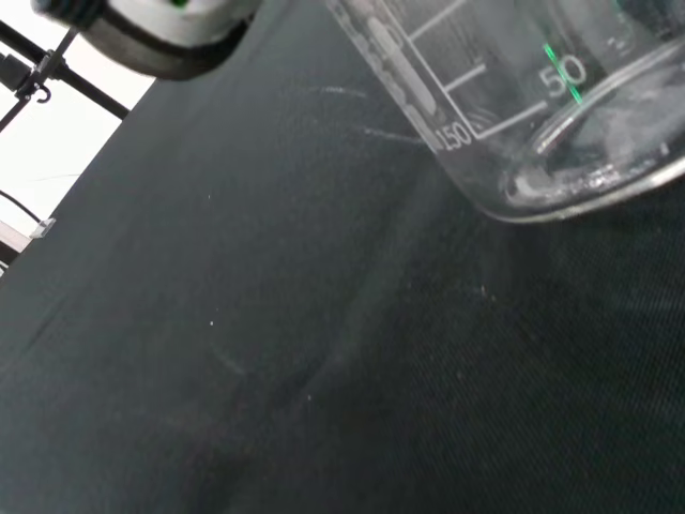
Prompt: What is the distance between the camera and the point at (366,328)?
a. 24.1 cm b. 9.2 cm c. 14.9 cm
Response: c. 14.9 cm

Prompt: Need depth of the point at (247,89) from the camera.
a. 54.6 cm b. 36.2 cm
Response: b. 36.2 cm

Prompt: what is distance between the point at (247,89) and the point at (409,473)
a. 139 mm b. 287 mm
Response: b. 287 mm

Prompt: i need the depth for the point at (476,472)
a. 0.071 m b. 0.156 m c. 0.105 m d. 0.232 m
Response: c. 0.105 m

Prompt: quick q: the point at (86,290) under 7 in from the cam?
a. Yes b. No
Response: b. No

